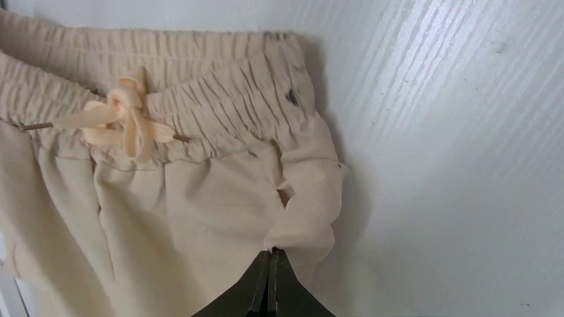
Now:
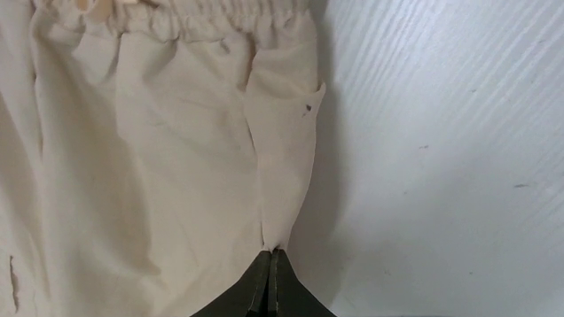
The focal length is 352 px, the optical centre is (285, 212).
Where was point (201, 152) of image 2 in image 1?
hidden
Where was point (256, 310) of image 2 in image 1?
on the gripper
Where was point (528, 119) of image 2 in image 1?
out of view
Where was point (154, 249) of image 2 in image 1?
out of view
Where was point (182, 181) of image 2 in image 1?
hidden
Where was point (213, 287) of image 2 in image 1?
out of view
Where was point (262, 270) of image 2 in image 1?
on the gripper
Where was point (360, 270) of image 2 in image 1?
out of view
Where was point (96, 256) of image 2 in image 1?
out of view
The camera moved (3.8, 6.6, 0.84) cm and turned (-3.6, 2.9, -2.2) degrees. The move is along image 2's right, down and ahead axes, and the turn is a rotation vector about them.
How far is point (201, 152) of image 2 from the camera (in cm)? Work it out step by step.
Same point in image 1: hidden, so can't triangulate
Estimated depth: about 19.3 cm
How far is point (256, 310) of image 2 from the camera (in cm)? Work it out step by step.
Same point in image 1: it moves with the camera, so can't triangulate
Estimated depth: about 8.5 cm
